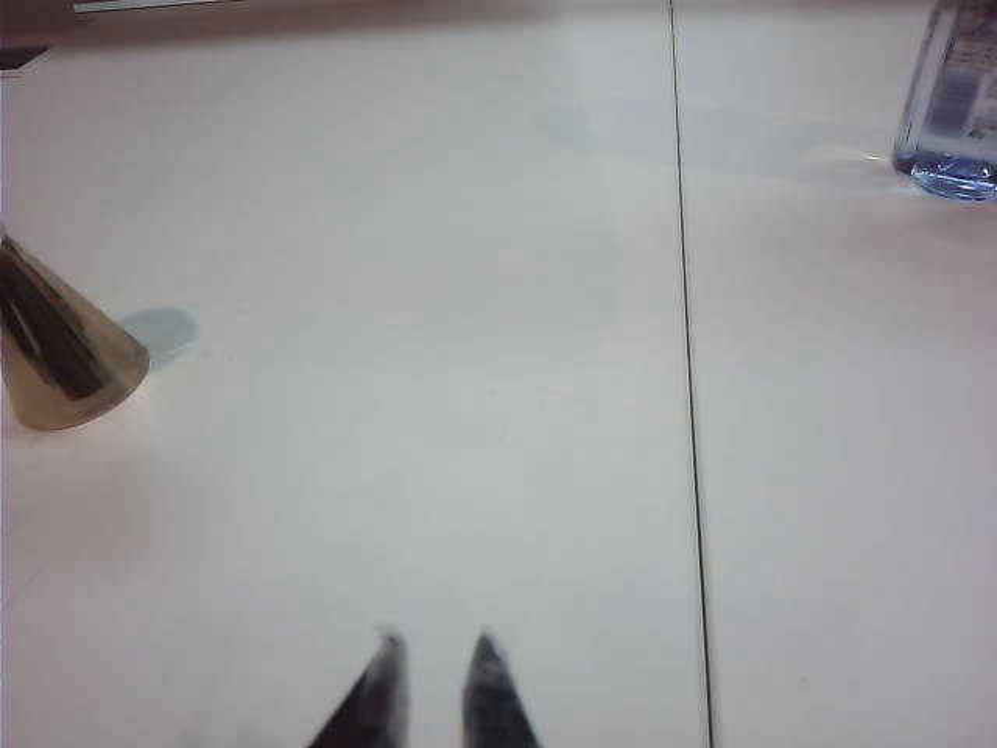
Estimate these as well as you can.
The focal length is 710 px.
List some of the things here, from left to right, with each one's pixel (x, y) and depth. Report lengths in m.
gold metallic cone: [66, 363], 0.261 m
clear blue bottle: [946, 142], 0.310 m

